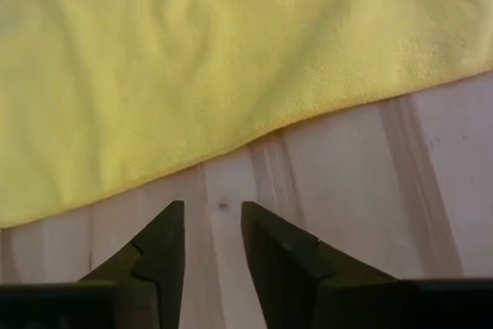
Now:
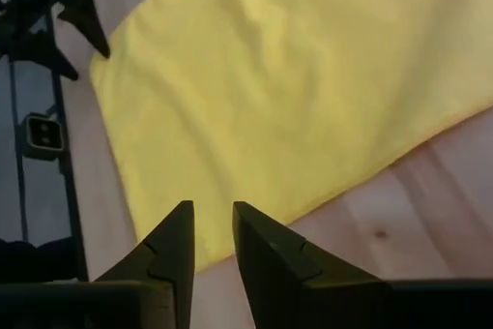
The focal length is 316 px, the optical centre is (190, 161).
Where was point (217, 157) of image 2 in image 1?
[93, 99]
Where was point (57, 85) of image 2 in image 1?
out of view
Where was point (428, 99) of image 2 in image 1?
[296, 90]
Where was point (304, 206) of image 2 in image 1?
[165, 167]
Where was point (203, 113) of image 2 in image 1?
[91, 49]
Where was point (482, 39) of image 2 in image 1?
[349, 49]
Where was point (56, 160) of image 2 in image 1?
out of view
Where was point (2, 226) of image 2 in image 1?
out of view
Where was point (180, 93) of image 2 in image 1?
[71, 19]
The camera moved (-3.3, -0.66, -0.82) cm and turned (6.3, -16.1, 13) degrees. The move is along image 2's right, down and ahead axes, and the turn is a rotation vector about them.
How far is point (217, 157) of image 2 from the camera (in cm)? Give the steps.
Match in image 1: (93, 99)
Lens distortion: small
Without the rotation = (93, 99) rotated by (-6.3, 16.1, -13) degrees = (178, 149)
Disparity in x = 178 - 217 = -39 px
Pixels from centre = 178 - 190 = -12 px
Depth = (focal length · move right - pixels from centre · move ahead) / disparity = (316 · (-3.3) - (-12) · (-0.82)) / (-39) = (-1042.8 - 9.84) / (-39) = -1052.64 / (-39) = 27.0 cm
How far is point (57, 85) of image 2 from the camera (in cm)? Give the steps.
Match in image 1: out of view, so can't triangulate
Estimated depth ≈ 44.4 cm
